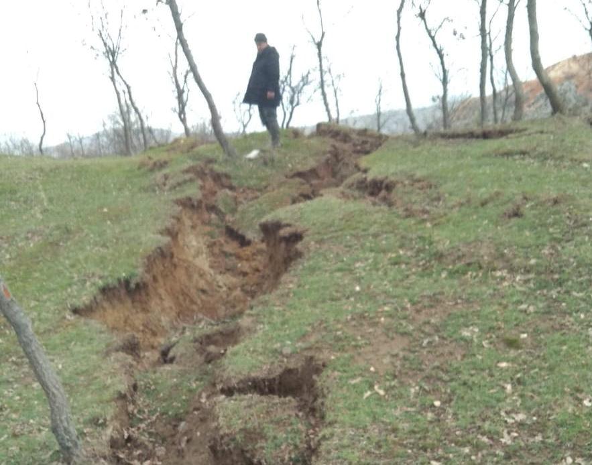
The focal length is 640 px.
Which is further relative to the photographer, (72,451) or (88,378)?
(88,378)

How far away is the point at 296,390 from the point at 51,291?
6765 millimetres

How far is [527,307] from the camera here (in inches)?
376

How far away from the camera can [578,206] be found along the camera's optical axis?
12.2 meters

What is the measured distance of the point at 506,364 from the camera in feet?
27.3

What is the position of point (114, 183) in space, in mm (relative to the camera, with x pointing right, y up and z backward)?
(-6448, 1725, -22750)

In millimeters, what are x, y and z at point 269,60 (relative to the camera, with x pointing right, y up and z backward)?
(-840, 5524, -20594)

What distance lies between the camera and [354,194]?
1778 centimetres

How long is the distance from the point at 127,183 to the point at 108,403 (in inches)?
561

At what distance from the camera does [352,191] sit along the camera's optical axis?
18297 millimetres

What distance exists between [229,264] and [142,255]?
10.6 ft

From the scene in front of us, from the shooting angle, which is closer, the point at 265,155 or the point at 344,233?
the point at 344,233

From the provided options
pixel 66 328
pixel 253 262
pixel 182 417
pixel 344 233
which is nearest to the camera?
pixel 182 417

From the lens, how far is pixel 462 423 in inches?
290

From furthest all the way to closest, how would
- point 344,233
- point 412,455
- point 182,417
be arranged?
point 344,233 → point 182,417 → point 412,455

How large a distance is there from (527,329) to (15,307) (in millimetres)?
6643

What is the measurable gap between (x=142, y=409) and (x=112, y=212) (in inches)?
393

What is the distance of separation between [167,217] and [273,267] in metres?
3.80

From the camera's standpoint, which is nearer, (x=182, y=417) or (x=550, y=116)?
(x=182, y=417)

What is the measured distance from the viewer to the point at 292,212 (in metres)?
16.6

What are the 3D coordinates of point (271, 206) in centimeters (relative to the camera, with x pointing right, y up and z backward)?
(-73, 80, -1931)

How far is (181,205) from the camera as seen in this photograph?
61.9 feet

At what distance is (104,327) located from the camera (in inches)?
480
